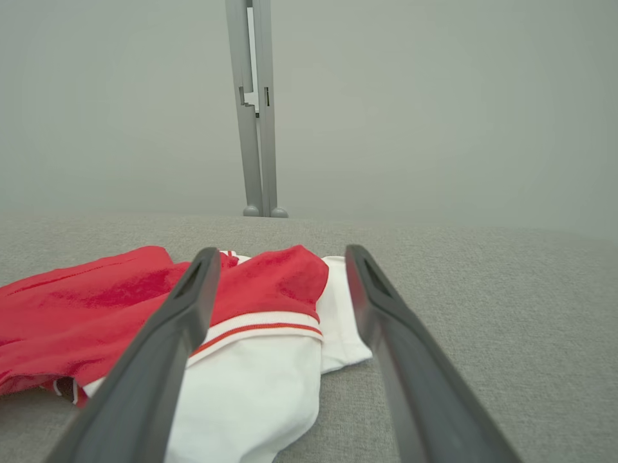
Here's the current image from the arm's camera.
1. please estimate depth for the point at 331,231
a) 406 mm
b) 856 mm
a
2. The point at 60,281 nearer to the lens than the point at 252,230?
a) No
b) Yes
b
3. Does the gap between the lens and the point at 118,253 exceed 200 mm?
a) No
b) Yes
b
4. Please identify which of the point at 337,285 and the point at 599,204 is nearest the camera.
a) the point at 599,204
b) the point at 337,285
b
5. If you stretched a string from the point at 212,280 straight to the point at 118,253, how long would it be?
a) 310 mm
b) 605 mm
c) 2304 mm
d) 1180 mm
a
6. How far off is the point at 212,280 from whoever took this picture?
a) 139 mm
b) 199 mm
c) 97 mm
c
